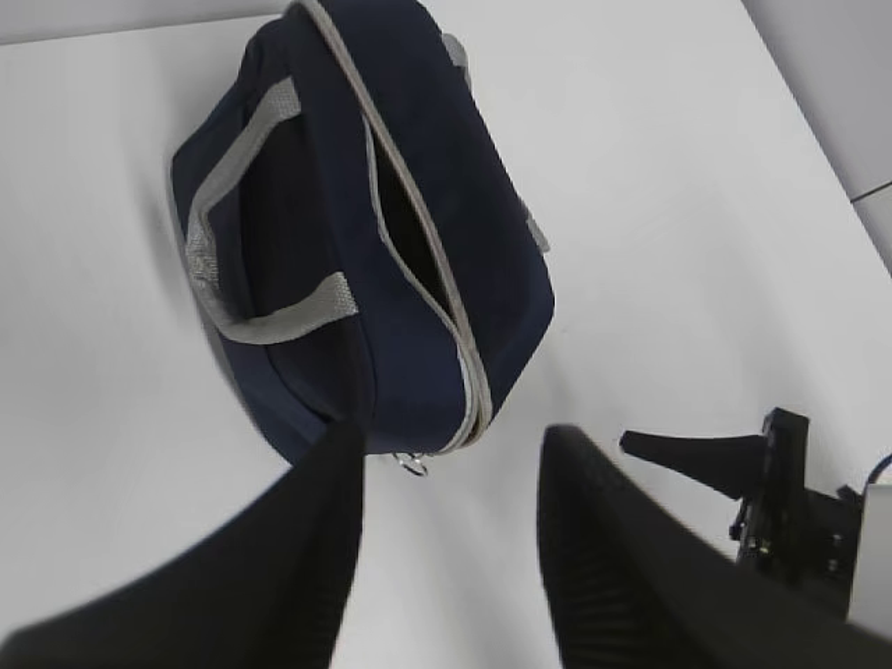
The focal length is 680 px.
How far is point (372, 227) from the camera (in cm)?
34.5
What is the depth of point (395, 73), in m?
0.353
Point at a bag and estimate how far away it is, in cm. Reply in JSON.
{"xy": [367, 265], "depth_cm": 31.8}
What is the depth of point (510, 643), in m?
0.492
